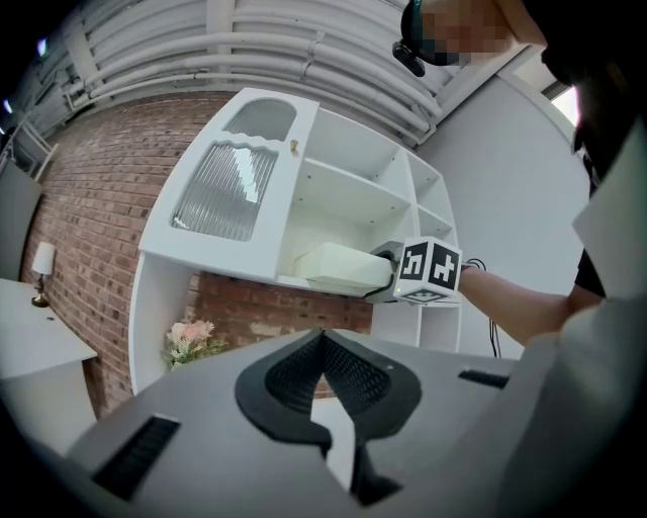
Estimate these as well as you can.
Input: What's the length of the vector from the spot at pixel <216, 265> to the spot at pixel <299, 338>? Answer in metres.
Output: 0.234 metres
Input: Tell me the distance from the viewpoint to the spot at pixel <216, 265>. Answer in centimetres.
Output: 24.3 centimetres
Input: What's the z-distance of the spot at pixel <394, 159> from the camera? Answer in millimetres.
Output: 598 millimetres
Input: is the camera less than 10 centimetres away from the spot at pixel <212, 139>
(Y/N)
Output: N
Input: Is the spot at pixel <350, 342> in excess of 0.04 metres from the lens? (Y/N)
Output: Y
